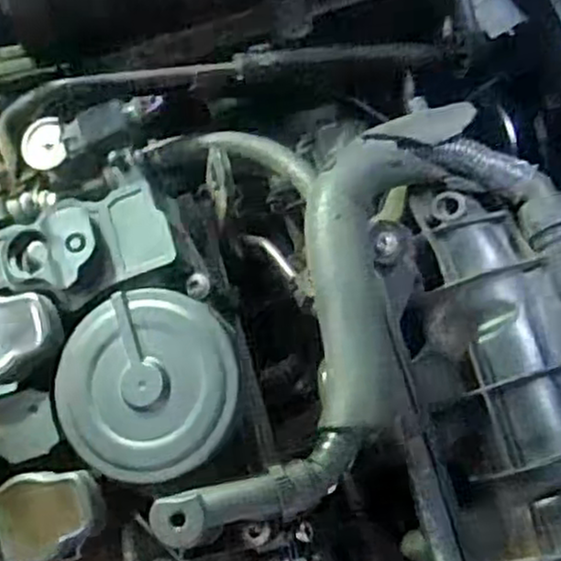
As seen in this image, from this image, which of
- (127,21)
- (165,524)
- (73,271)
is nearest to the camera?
(165,524)

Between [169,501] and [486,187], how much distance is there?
0.757 ft

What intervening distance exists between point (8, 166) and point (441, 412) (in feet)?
0.874

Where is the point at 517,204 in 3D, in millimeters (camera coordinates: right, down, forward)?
(127, -40, 389)

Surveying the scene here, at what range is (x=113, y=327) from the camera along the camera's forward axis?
1.133 ft

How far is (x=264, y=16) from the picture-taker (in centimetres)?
46.6

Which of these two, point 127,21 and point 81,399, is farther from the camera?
point 127,21

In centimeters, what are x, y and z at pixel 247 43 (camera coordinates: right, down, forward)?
(-2.1, -14.8, 47.5)

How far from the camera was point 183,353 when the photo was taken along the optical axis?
0.339 m

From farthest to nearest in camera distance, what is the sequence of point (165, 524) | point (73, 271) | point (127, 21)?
point (127, 21) → point (73, 271) → point (165, 524)

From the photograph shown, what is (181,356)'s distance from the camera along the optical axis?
339 millimetres

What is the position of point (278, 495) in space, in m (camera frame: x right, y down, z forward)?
(-0.001, 0.099, 0.325)

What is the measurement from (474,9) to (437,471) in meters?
0.353

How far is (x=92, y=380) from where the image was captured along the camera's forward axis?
343 mm

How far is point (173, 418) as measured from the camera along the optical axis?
0.331m

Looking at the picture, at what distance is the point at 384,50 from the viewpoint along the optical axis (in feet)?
1.491

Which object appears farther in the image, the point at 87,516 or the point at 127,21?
the point at 127,21

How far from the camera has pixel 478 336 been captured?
0.383m

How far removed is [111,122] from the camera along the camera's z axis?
0.385 metres

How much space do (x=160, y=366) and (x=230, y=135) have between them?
0.154 meters

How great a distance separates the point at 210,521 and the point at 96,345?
0.099 metres

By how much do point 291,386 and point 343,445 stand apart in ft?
0.336
